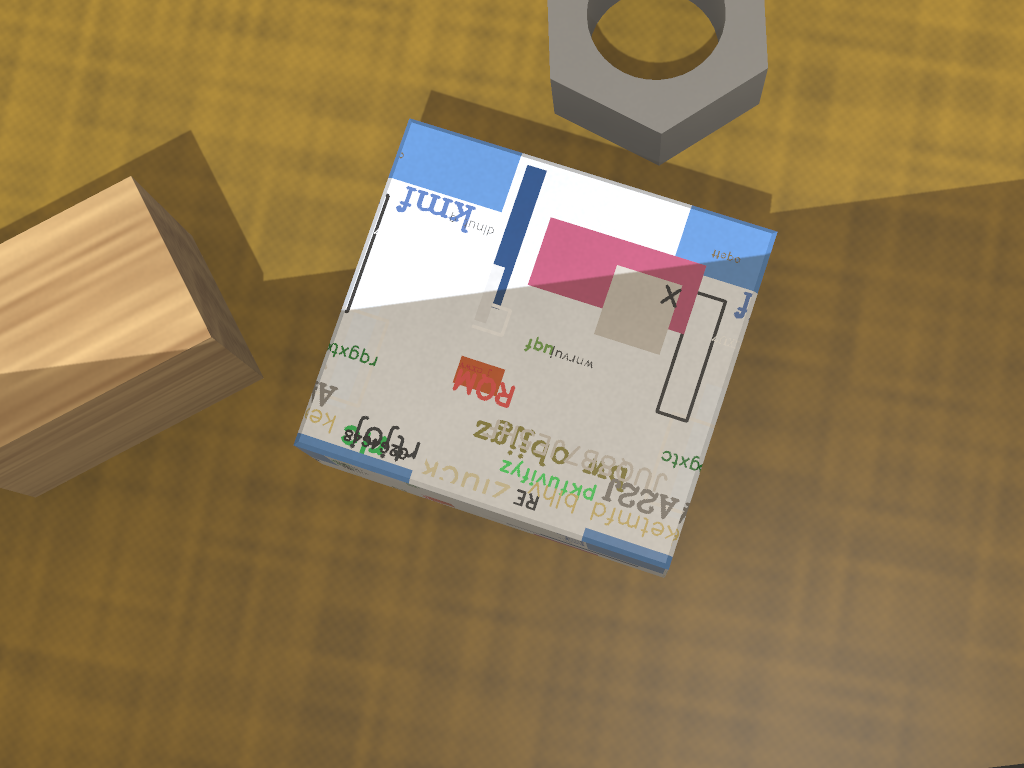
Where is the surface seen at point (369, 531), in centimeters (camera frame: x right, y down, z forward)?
(-2.6, 2.7, 31.9)

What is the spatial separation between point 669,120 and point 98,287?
10.2 cm

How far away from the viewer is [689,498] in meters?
0.29

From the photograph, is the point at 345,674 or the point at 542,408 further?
the point at 345,674

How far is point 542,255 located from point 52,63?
0.365ft

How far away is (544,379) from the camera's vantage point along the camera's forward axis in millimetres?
290

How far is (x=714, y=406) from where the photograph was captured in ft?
0.94

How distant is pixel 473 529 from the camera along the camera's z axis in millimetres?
317

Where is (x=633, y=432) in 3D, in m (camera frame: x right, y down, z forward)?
(0.020, 0.008, 0.288)

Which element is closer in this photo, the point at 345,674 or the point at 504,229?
the point at 504,229

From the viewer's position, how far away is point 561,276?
293 millimetres

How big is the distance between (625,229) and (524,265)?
0.02 m

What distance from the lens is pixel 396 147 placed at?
1.082 ft

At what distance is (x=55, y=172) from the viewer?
0.33 m

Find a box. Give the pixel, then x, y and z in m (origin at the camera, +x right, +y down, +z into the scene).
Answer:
(536, 346), at (0.004, -0.006, 0.291)

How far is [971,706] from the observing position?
0.31 m

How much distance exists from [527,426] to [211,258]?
7.8 cm

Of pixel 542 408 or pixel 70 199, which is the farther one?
pixel 70 199
